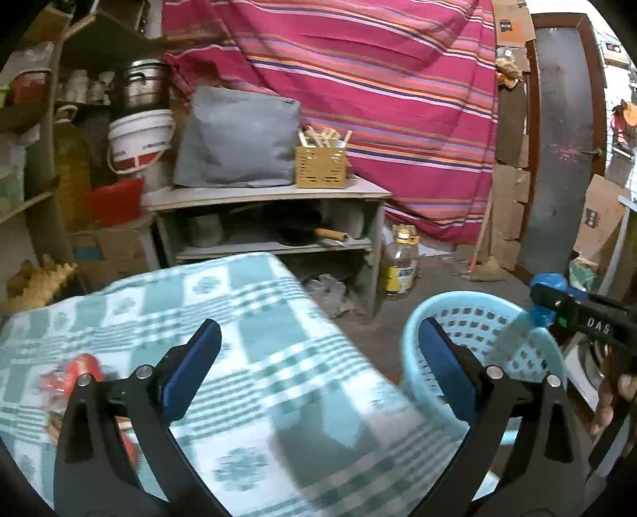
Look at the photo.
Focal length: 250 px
the spot at pixel (510, 184) distance from lens - 121.7 centimetres
3D dist the spot at pixel (395, 403) to the spot at pixel (485, 251) - 154.9 centimetres
Euclidean distance the spot at pixel (476, 248) to the spot at pixel (510, 184) - 51.7 centimetres
the spot at pixel (485, 251) camera depth - 135.0 centimetres
the spot at pixel (326, 149) depth - 70.7 centimetres
est. distance the spot at pixel (143, 294) to the spot at pixel (312, 360) - 30.8 centimetres
camera-to-spot at pixel (143, 294) distance - 33.9 centimetres
